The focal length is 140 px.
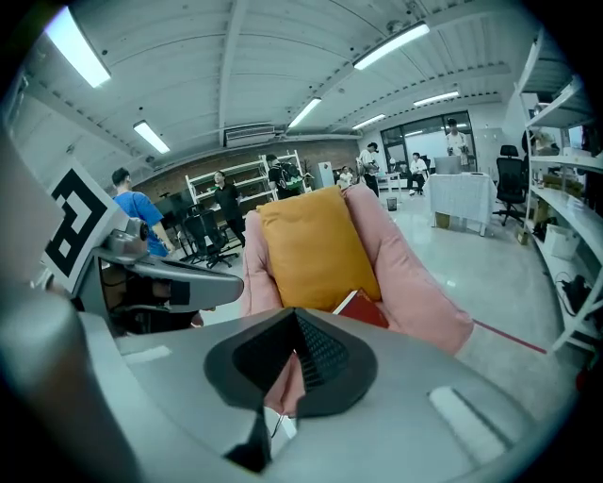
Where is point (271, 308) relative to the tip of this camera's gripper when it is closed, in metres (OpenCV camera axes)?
(-0.084, 0.174, 0.334)

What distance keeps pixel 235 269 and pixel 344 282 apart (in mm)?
2102

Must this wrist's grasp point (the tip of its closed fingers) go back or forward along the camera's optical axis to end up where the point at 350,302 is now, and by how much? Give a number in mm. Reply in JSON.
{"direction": "forward", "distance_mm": 272}

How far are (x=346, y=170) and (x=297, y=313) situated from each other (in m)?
5.256

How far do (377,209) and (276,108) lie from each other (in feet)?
12.129

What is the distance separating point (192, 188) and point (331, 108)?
425.3 centimetres

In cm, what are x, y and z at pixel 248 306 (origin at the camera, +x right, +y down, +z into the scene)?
(-17.5, 22.8, 44.5)

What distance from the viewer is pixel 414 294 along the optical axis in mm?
323

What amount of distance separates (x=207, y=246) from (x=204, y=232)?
0.281m

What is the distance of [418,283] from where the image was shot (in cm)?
32.9

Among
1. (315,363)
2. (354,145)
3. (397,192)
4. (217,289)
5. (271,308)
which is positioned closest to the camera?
(315,363)

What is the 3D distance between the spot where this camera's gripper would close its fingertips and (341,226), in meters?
0.446

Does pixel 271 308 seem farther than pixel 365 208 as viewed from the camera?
No

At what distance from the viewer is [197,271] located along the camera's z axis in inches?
3.88

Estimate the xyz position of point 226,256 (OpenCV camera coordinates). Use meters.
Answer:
(-1.370, 0.313, 2.497)

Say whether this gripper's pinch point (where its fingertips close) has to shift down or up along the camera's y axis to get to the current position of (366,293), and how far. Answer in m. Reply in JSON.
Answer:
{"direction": "down", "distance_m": 0.117}

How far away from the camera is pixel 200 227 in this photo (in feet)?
6.353

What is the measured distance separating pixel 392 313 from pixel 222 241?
2.482 meters

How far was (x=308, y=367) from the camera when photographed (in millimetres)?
78

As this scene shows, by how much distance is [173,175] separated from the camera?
3.030m

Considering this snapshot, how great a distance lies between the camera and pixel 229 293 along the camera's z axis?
103 mm

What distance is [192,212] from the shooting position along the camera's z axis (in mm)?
1816

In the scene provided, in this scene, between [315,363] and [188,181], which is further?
[188,181]

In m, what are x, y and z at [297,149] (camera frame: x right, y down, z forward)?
(-0.072, -3.014, 4.301)

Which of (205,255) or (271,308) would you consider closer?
(271,308)

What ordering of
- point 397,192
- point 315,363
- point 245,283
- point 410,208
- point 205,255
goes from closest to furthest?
point 315,363, point 245,283, point 205,255, point 410,208, point 397,192

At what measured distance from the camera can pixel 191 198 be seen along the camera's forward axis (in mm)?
3288
